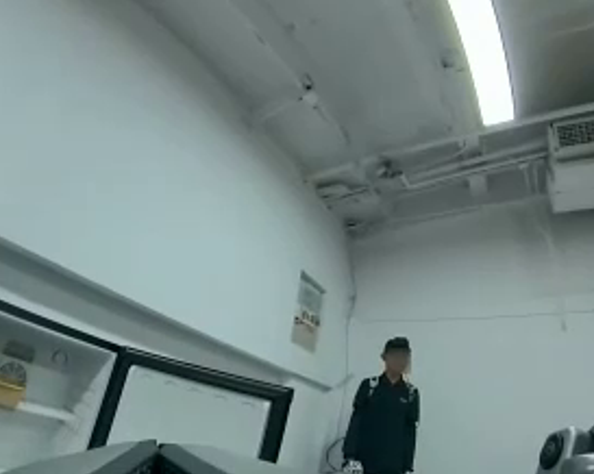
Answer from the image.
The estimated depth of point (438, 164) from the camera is 289 centimetres.
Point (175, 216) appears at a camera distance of 155 centimetres.
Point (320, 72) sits 231 centimetres from the camera.
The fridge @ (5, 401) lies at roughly 46 centimetres from the camera.
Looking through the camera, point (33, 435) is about 60 centimetres away.
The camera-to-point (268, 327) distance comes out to 209 centimetres.
